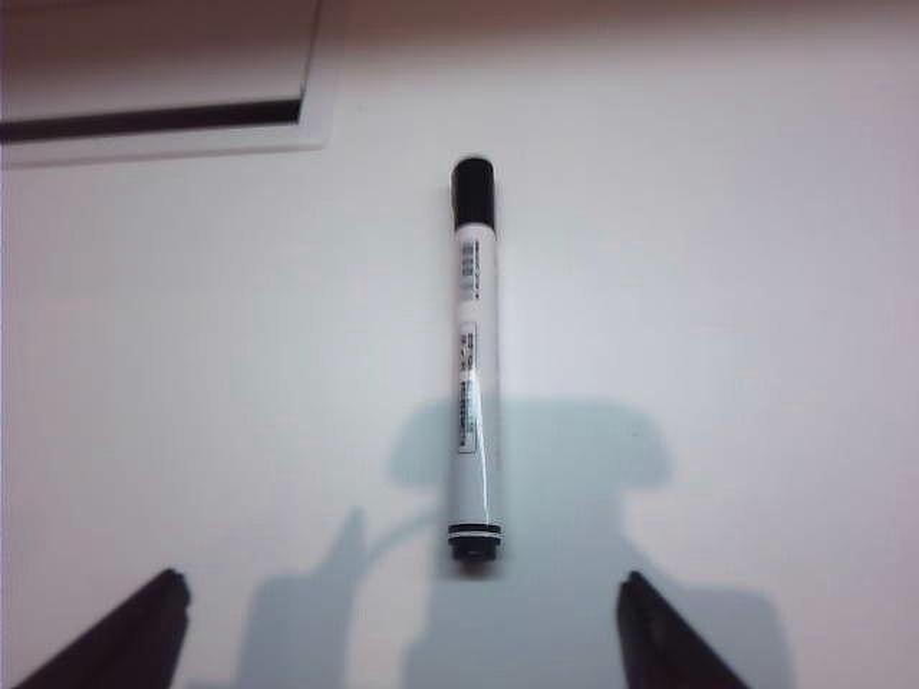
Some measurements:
the marker at 474,531 offset from gripper (L/R): 9 mm to the right
axial distance tip to the marker at 474,531: 70 mm
